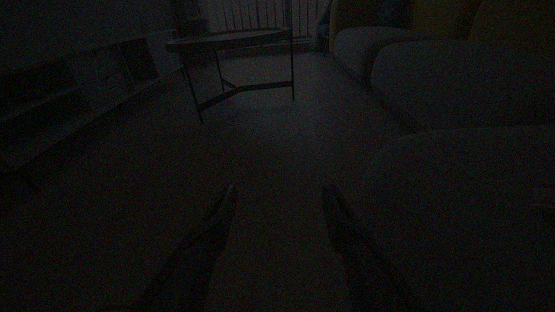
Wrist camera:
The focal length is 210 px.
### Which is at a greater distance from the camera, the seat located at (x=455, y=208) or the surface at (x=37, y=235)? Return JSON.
{"result": "surface at (x=37, y=235)"}

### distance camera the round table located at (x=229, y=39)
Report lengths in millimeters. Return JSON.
{"result_mm": 1105}

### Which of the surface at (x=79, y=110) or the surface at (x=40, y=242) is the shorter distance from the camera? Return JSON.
{"result": "surface at (x=40, y=242)"}

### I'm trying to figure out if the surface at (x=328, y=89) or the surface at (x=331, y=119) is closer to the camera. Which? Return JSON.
{"result": "surface at (x=331, y=119)"}

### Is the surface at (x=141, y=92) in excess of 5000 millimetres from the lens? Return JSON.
{"result": false}

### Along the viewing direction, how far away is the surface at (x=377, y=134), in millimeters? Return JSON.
{"result_mm": 1052}

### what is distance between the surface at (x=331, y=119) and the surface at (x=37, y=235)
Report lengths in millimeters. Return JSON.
{"result_mm": 1383}

